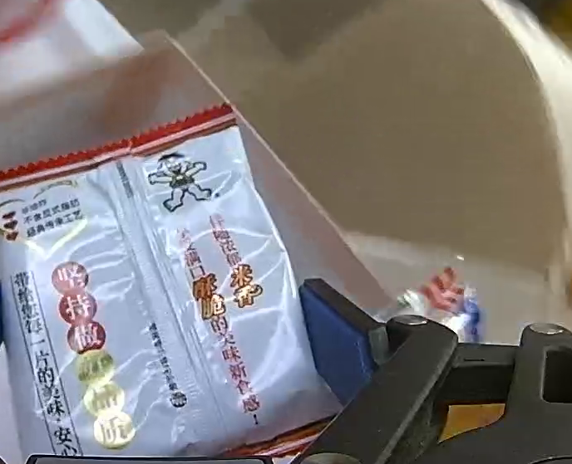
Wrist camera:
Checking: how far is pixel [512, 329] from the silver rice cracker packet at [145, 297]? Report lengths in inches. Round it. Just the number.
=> 15
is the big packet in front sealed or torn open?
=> looks sealed
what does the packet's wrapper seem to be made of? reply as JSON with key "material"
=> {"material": "plastic film"}
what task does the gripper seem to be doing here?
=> picking or placing a snack packet
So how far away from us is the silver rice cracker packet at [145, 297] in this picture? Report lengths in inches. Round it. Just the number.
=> 5
